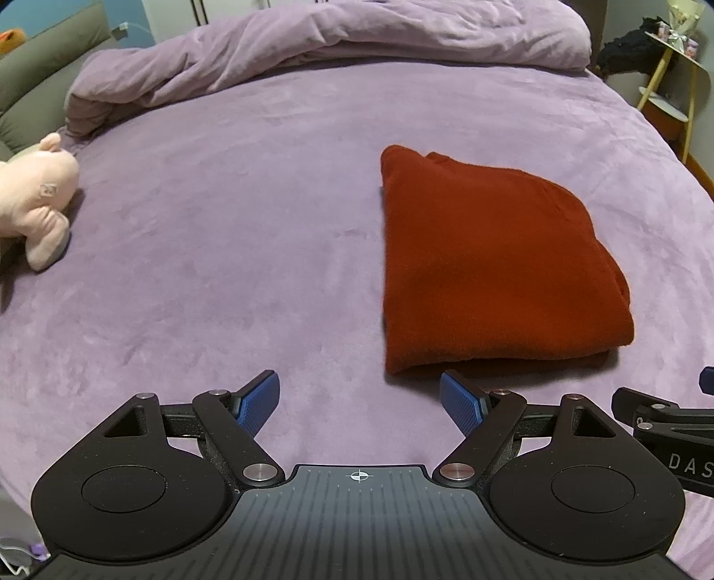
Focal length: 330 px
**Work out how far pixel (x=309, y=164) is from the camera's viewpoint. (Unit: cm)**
I'd say 42.6 centimetres.

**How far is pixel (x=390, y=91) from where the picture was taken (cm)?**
54.9 centimetres, roughly.

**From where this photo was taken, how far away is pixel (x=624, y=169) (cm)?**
It's about 37.2 centimetres away.

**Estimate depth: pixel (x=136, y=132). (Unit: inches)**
About 25.0 inches.

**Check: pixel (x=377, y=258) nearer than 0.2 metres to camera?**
no

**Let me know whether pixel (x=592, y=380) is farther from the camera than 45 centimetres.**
no

